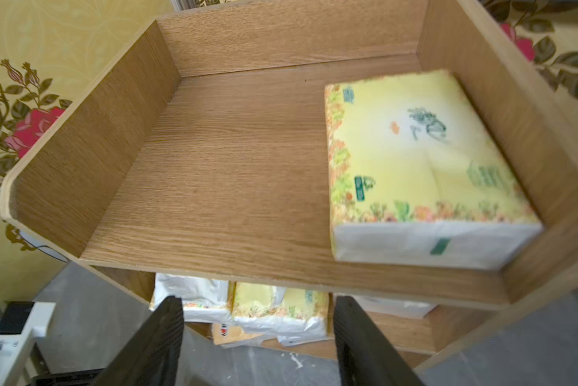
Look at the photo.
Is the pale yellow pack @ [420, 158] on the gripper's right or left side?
Right.
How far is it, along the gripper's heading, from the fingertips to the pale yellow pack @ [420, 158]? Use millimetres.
~74 mm.
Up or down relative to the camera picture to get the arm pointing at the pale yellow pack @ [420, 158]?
Up.
